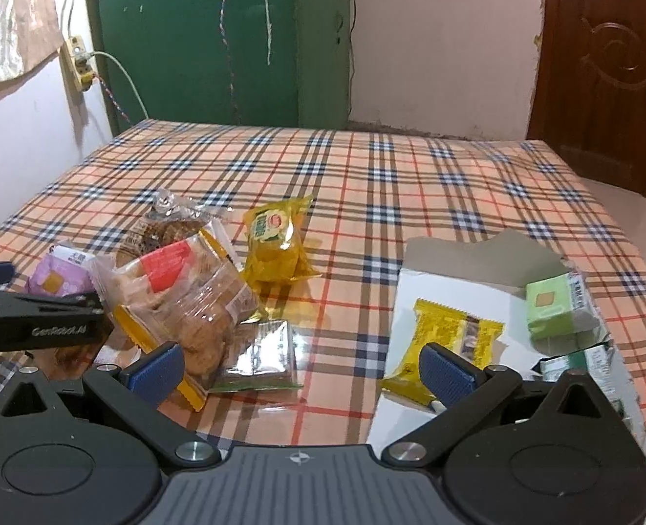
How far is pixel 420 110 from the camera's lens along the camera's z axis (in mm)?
1448

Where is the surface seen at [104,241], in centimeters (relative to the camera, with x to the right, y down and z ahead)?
(-23.3, -2.2, 33.8)

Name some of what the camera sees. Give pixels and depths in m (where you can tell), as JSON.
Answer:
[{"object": "open white cardboard box", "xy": [446, 300]}, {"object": "silvery-green sachet", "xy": [261, 358], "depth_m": 0.219}]

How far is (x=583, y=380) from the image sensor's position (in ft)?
0.235

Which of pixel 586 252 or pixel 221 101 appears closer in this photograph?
pixel 586 252

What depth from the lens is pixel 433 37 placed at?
122.5cm

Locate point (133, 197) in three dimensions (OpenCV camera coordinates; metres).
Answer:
(-0.242, -0.084, 0.414)

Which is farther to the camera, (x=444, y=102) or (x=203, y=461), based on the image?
(x=444, y=102)

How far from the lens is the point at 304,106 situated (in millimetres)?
813

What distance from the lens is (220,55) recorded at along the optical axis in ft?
2.331

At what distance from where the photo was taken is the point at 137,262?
9.24 inches

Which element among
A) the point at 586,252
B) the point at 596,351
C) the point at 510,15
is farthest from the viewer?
the point at 510,15

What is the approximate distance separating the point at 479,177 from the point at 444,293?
248mm

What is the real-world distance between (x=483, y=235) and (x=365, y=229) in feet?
0.430

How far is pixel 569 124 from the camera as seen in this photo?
1304 mm

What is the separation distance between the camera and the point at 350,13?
1141 millimetres

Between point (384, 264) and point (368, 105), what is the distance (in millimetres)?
1348

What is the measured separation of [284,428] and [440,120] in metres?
1.553
